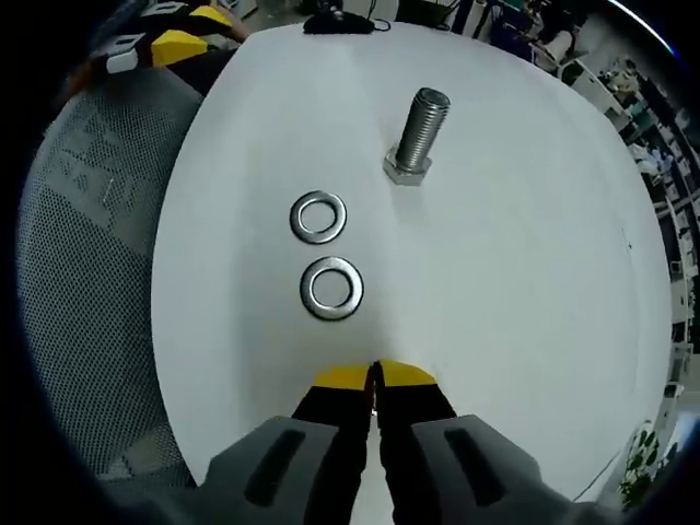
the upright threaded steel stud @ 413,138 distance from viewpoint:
11.7 cm
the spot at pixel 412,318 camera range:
13.1 cm
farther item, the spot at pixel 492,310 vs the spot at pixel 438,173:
The spot at pixel 438,173
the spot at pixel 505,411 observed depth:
11.9 cm
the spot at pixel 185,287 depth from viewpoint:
12.1 cm
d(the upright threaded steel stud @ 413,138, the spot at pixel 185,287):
17.3 cm
